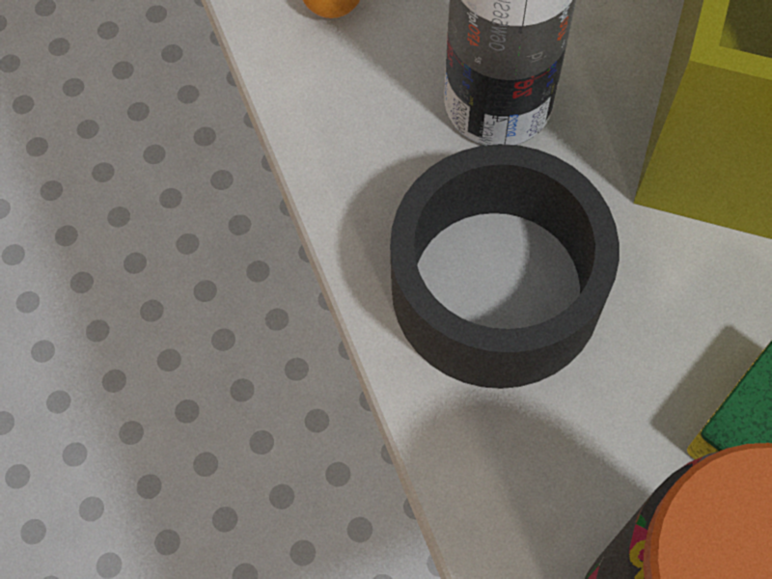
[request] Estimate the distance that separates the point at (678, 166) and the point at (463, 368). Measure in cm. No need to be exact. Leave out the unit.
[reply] 13
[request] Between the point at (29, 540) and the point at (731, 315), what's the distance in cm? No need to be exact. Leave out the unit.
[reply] 81
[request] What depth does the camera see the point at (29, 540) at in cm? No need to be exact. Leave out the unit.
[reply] 114
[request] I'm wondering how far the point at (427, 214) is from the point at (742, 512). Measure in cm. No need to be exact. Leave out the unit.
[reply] 21
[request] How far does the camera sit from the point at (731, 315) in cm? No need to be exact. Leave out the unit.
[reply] 53
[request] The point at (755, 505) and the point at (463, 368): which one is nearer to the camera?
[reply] point at (755, 505)
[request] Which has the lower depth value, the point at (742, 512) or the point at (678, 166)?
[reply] point at (742, 512)
